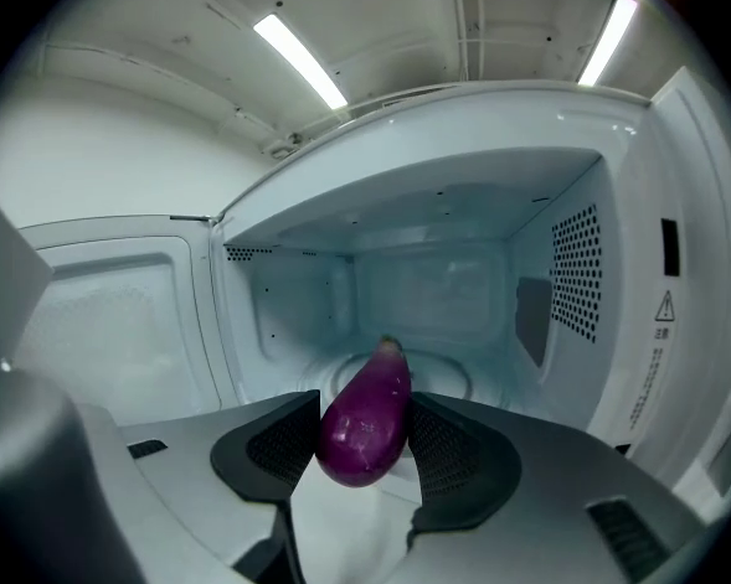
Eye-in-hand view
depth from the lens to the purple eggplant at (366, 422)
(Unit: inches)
From the lens, the purple eggplant at (366, 422) is about 2.9 inches away.
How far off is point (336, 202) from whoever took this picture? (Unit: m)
Point (336, 202) has a depth from the camera of 0.107 meters.
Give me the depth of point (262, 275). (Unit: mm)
The range from the camera to point (262, 275) is 219 millimeters.
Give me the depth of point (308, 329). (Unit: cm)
Along the camera's viewing axis, point (308, 329) is 29.6 centimeters out.
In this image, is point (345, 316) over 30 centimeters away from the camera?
yes
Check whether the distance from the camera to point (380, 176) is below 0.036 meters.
no
